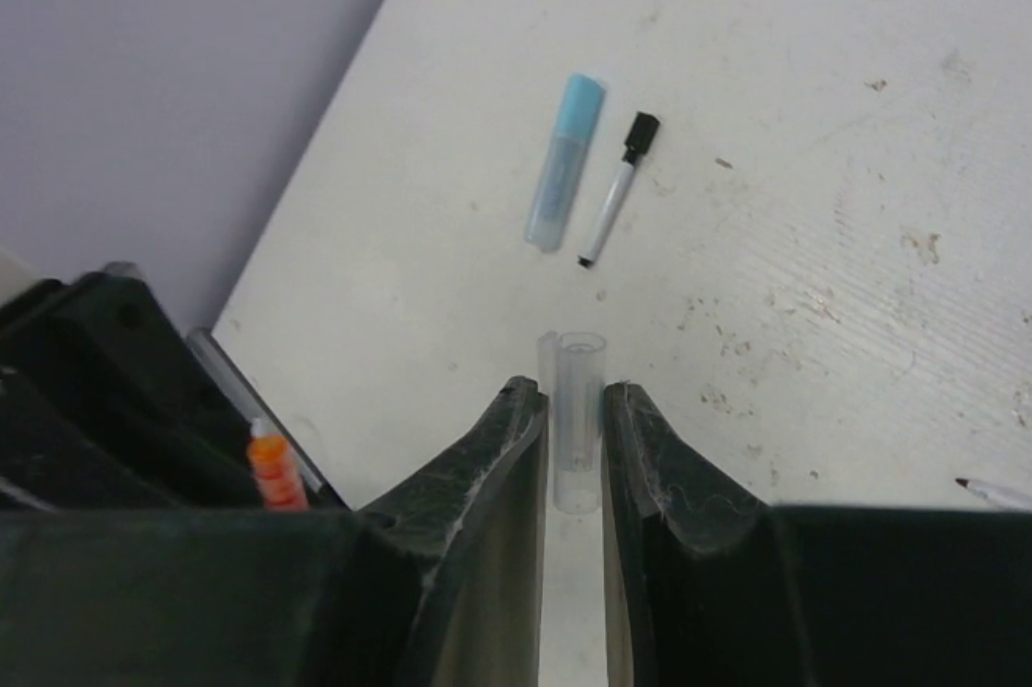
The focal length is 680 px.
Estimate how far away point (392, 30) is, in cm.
59.9
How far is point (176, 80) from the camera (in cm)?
54.9
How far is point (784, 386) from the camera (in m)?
0.363
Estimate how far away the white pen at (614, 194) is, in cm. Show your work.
Real size ~ 10.4 cm
Edge pixels: (583, 265), (650, 114)
Size in pixels = sqrt((650 - 583)**2 + (265 - 114)**2) = 165 px
Depth = focal length * real size / size in pixels = 680 * 10.4 / 165 = 42.9 cm
